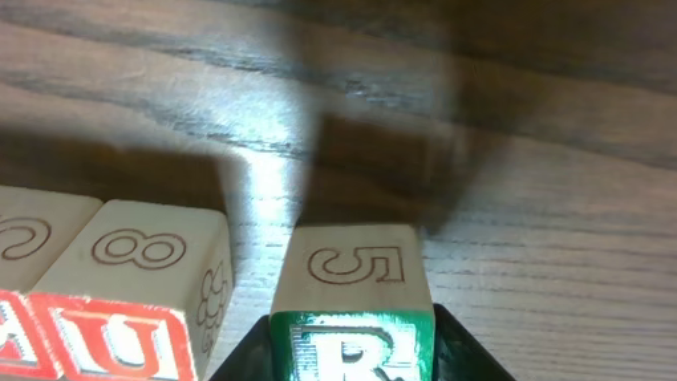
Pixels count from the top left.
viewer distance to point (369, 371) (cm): 8
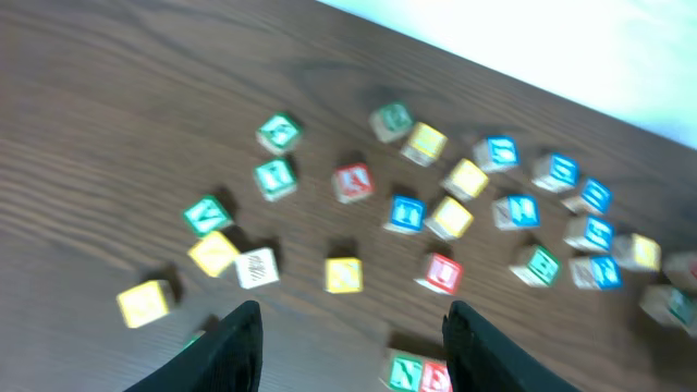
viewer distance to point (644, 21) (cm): 34
